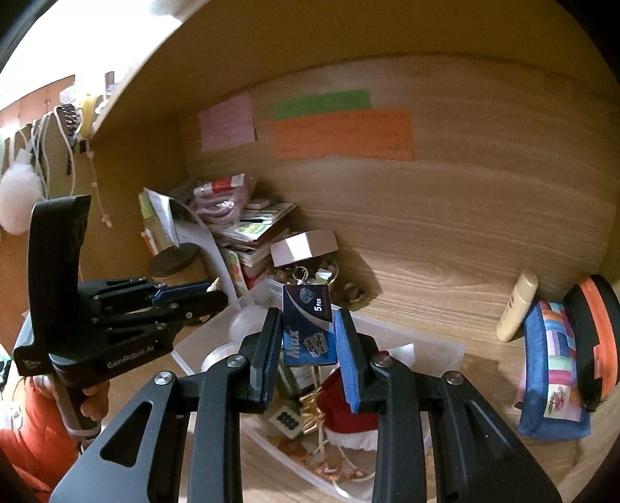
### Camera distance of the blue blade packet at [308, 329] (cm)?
Roughly 12.1 cm.

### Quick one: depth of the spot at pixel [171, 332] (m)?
That's 0.154 m.

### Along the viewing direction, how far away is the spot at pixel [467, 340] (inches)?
About 9.9 in.

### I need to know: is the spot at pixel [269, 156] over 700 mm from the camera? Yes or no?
No

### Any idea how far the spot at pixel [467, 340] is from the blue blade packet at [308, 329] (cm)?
Approximately 26.0 cm.

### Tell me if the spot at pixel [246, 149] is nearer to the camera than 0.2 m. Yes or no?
No

